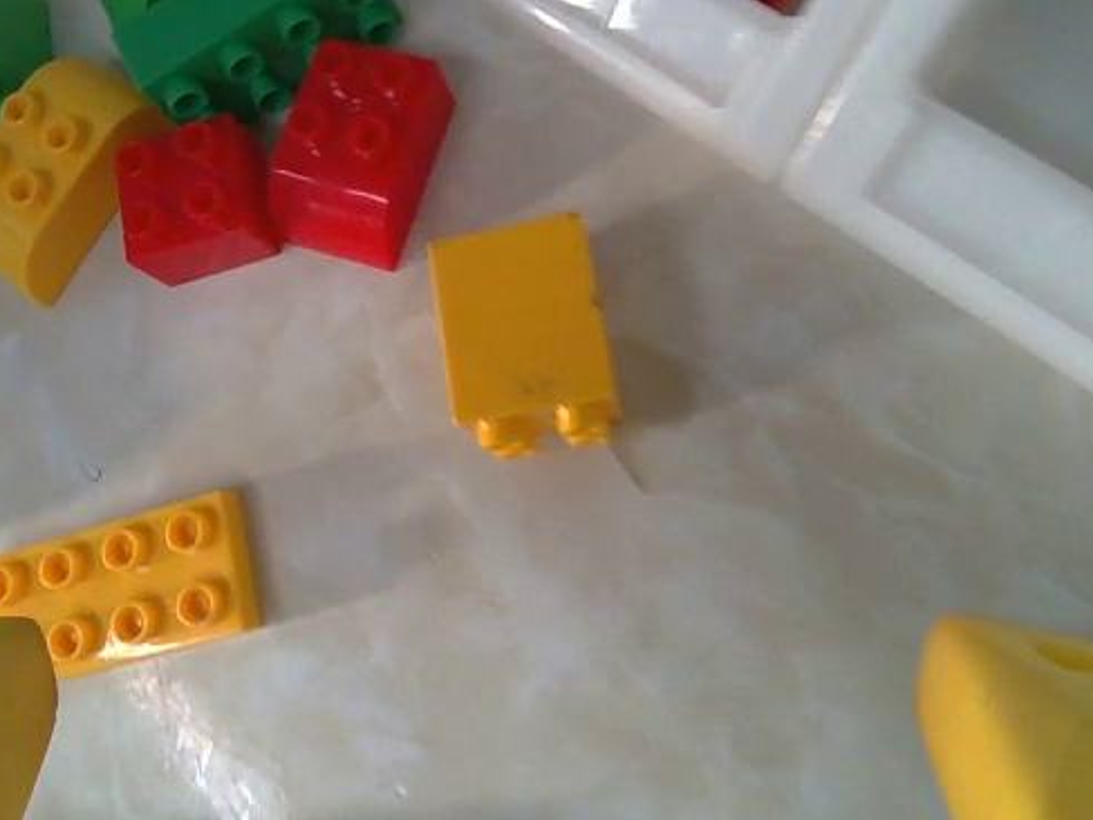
Query: If I'm facing the camera, should I look to my right or left of the yellow brick at (151, 583) to find the yellow lego at (522, 332)?
Result: left
Query: From which side of the photo should a sideways-moving cover start so that the yellow brick at (151, 583) stays visible longer than the yellow lego at (522, 332), right or left?
Result: right
